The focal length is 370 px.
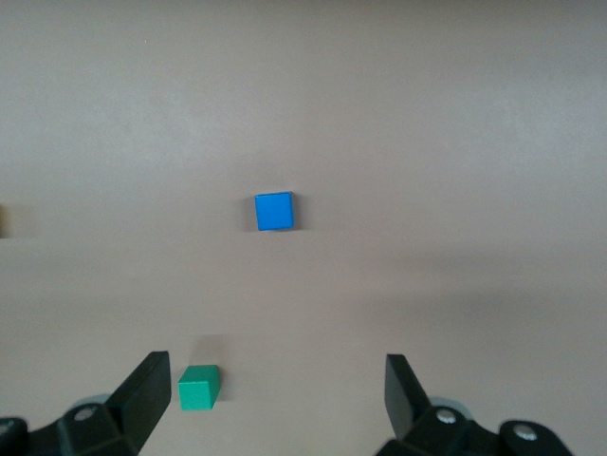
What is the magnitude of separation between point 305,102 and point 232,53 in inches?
4.97

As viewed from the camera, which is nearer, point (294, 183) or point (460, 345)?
point (294, 183)

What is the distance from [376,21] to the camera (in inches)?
20.49

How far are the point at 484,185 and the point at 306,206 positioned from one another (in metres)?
0.27

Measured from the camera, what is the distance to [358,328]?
1.951 ft

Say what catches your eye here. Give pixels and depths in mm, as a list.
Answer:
- blue block (273, 210): 517 mm
- green cube (197, 388): 563 mm

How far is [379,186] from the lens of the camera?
0.56 meters

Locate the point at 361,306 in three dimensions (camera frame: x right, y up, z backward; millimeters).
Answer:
(90, -123, -589)

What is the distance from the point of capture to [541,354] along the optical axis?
1.958ft

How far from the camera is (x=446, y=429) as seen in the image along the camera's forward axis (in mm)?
99

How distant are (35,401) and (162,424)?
0.22 meters

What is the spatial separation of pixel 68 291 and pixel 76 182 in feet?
0.58

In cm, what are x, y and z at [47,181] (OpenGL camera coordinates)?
(-39.9, 7.3, -56.2)

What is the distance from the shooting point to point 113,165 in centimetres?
55.7

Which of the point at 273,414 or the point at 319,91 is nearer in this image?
the point at 319,91

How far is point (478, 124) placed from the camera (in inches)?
21.30

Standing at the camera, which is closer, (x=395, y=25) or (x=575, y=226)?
(x=395, y=25)

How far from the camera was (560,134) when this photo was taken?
1.775 ft
